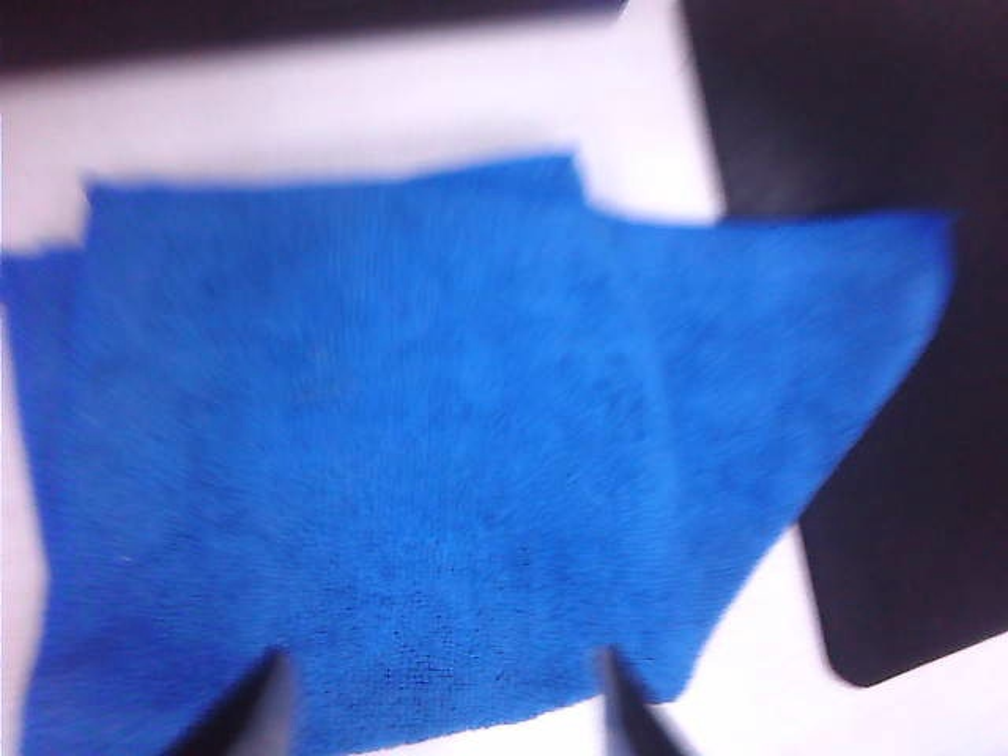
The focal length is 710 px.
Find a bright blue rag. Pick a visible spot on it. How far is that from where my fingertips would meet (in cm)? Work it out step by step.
Where the fingertips would meet: at (446, 654), depth ≈ 9.6 cm
Bright blue rag: at (449, 433), depth ≈ 21.2 cm
Ahead = object depth - fingertip depth = 21.2 - 9.6 = 11.6 cm
Right of the fingertips ≈ -1.0 cm
Down from the fingertips ≈ -2.0 cm
Distance = √(ahead² + right² + down²) = √(11.6² + (-1.0)² + (-2.0)²) = 11.8 cm
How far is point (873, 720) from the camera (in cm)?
27.0
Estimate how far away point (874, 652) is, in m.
0.267
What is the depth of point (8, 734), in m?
0.202
